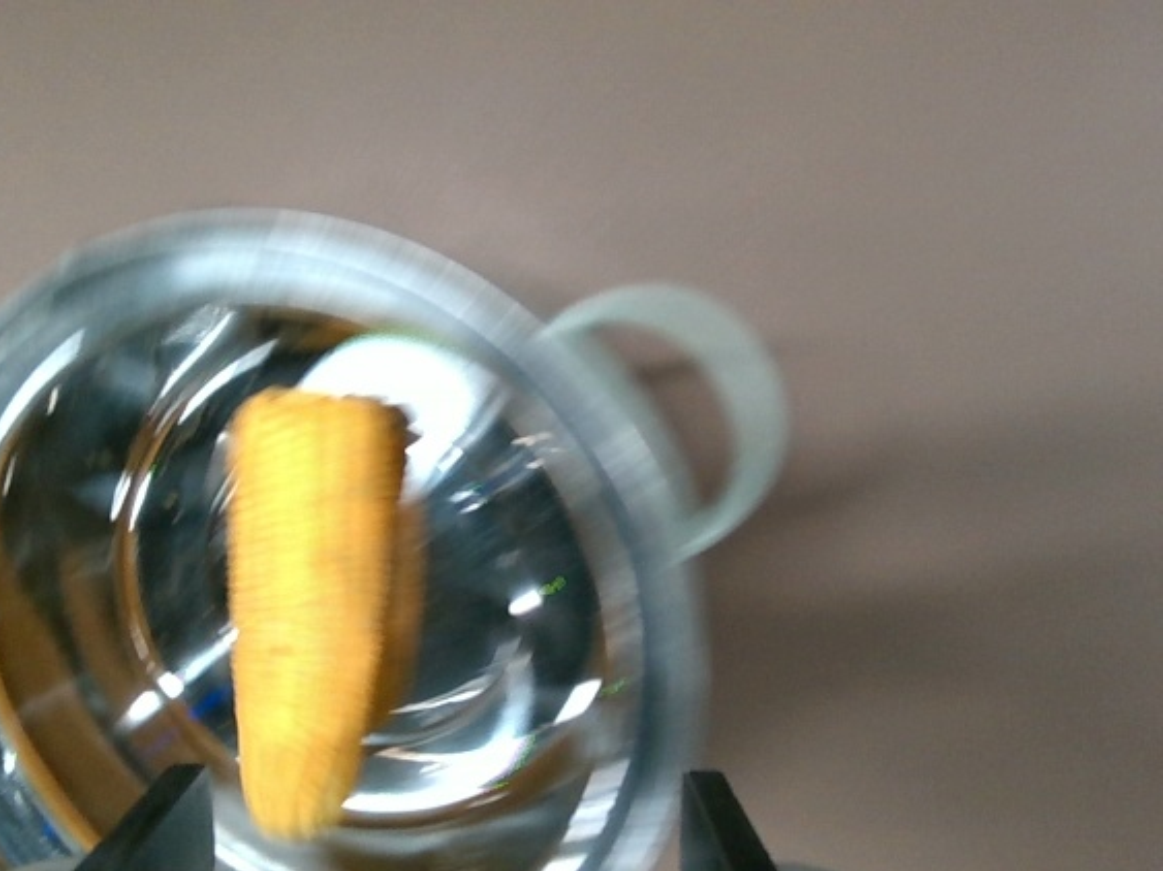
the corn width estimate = 0.064 metres.
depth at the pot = 0.214 metres.
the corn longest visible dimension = 0.139 metres.
